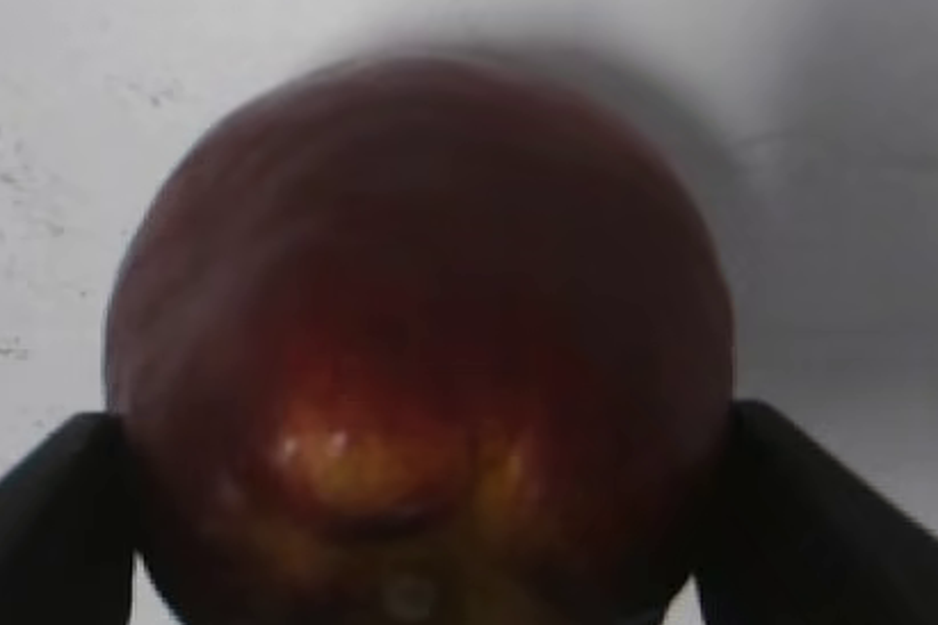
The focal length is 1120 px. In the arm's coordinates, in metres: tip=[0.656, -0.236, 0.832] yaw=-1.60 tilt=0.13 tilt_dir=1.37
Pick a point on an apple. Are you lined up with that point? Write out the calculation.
Apple: at (418, 382)
Spot straight below the gripper: (423, 503)
Error right in the image ~ 0.001 m
Error up in the image ~ 0.025 m
Image right, in the arm's axes = (cos(yaw), sin(yaw)) = (cos(-1.60), sin(-1.60)) = (-0.029, -1.000)
Image up, in the arm's axes = (-sin(yaw), cos(yaw)) = (1.000, -0.029)
Move = error right * image right + error up * image up = 0.001 * (-0.029, -1.000) + 0.025 * (1.000, -0.029) = (0.025, -0.002) m
New position = tip + move = (0.656, -0.236) + (0.025, -0.002) = (0.681, -0.238) m
Length of the move = sqrt(0.025**2 + (-0.002)**2) = 0.025 m
Lined up (within 0.02 m)? 0.025 >= 0.02, so no
